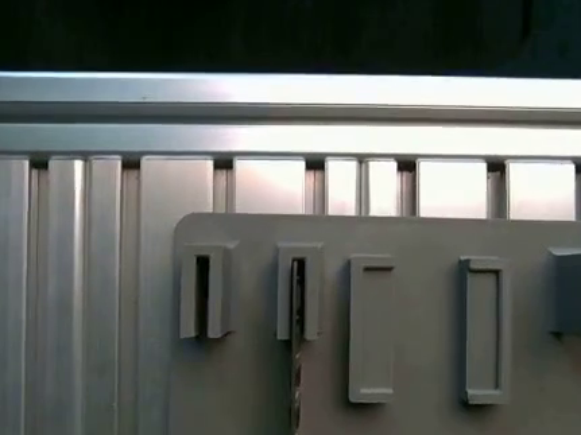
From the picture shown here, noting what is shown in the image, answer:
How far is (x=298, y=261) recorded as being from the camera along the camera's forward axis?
0.20 metres

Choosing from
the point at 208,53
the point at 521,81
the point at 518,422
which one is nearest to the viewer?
the point at 518,422

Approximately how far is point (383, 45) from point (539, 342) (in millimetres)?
957

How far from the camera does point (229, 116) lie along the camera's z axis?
0.781ft

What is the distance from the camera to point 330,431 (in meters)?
0.21

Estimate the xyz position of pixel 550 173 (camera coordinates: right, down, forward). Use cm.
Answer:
(11.4, -2.0, 23.2)

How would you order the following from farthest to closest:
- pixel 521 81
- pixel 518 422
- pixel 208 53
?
pixel 208 53, pixel 521 81, pixel 518 422

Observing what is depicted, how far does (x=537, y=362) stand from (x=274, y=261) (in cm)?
11.9

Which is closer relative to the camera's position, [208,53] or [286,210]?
[286,210]

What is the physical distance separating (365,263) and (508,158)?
83 millimetres

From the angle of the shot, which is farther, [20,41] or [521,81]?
[20,41]

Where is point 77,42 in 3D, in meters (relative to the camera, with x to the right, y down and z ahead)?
(-0.418, -0.343, 1.090)

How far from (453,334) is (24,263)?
18.3 cm

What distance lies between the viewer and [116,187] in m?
0.23

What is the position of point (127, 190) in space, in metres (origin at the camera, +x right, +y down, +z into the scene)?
(-0.070, -0.011, 0.233)

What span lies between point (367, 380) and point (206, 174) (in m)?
0.11

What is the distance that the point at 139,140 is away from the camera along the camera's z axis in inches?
9.22

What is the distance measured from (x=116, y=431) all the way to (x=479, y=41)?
1077mm

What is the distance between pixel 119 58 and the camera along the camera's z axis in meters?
1.08

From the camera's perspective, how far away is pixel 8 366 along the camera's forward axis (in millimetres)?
223

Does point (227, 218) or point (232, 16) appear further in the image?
point (232, 16)

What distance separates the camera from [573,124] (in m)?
0.24

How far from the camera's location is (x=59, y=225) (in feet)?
0.76
